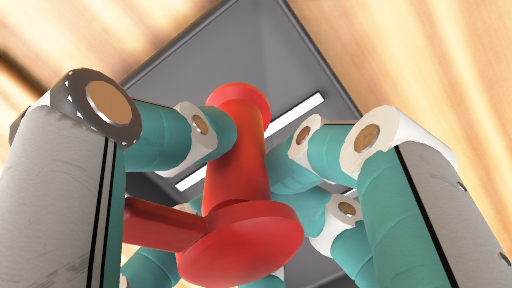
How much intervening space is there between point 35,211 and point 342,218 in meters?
0.094

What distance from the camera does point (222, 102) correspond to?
157mm

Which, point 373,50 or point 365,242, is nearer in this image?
point 365,242

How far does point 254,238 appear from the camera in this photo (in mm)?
93

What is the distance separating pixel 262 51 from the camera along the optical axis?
12.55 inches

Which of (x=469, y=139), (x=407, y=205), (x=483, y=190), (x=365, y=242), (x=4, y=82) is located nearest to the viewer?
(x=407, y=205)

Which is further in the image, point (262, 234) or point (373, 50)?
point (373, 50)

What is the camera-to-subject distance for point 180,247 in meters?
0.089

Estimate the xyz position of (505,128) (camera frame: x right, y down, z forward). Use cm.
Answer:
(24.9, -1.5, 36.7)

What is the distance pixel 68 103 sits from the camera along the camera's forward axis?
0.063 m

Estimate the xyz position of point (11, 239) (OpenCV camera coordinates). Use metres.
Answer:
(-0.031, 0.012, 0.046)

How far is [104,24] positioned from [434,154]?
30.5cm

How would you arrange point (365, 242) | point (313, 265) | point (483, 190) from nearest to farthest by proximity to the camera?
point (365, 242)
point (483, 190)
point (313, 265)

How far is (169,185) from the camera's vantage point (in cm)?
39.7

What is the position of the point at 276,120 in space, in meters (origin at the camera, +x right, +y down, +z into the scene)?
(0.019, -0.022, 0.348)

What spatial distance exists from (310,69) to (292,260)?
0.830 ft

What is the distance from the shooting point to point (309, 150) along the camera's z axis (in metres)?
0.103

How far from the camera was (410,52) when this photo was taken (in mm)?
324

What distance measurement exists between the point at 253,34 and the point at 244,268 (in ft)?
0.798

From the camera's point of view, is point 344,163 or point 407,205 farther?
point 344,163

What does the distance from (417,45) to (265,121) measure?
0.221 meters

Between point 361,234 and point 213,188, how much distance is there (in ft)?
0.163

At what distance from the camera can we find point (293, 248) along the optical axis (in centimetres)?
10.4
